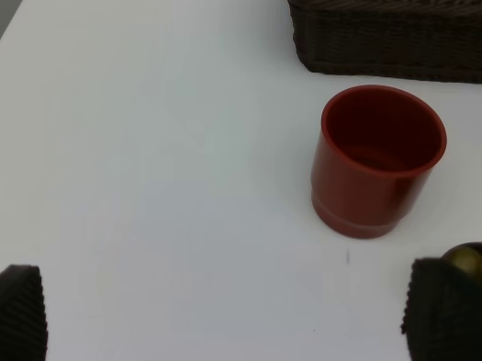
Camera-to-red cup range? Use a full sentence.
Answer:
The red cup is at a depth of 423 millimetres.
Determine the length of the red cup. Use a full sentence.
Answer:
In the real world, the longest dimension of the red cup is about 109 millimetres.
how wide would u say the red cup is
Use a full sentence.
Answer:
The width across the red cup works out to 73 millimetres.
